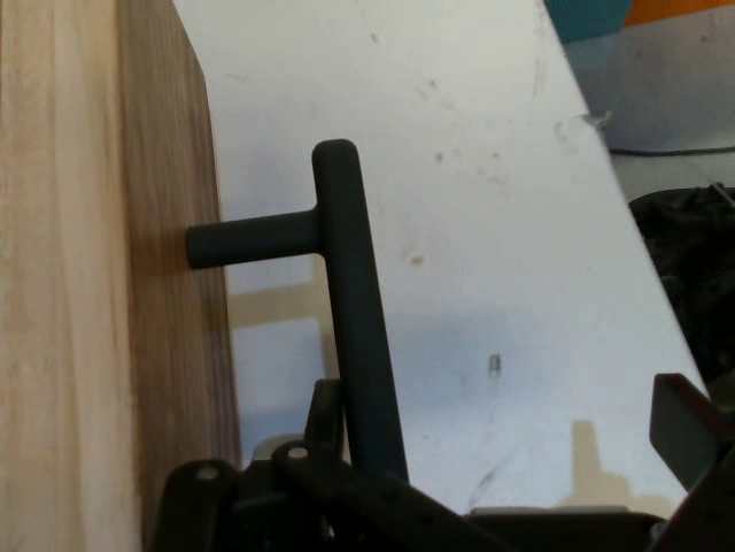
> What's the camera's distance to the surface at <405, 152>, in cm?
It's 29.2 cm away.
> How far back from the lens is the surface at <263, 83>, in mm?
It's roughly 307 mm from the lens.
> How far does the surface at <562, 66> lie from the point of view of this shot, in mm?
300 mm from the camera.
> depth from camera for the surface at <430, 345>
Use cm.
26.5 cm, roughly.
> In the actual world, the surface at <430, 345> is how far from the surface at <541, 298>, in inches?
~1.8 in
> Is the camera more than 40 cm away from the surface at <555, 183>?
No.
